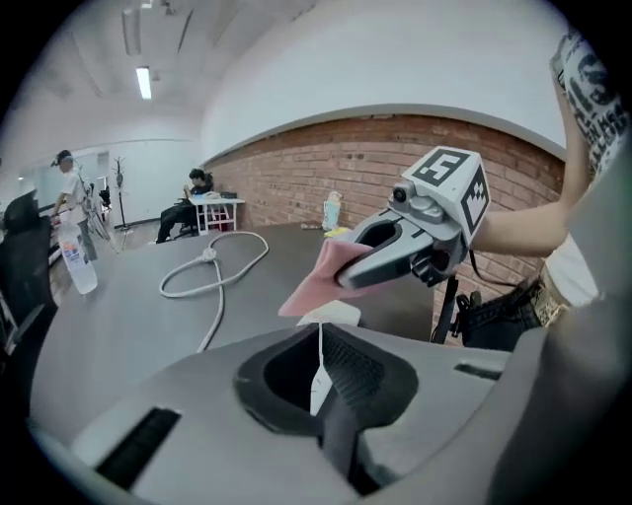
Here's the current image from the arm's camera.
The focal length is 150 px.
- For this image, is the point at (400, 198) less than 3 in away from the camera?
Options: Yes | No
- No
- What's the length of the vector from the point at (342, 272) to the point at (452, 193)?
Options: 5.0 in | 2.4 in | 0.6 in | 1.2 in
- 5.0 in
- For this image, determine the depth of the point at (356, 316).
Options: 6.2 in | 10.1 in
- 10.1 in
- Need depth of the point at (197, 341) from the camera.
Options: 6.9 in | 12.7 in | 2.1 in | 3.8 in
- 6.9 in
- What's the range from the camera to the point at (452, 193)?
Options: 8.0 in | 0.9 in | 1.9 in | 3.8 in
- 3.8 in
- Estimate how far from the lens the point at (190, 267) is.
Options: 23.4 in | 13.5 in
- 13.5 in
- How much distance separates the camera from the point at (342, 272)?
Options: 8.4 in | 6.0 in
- 6.0 in
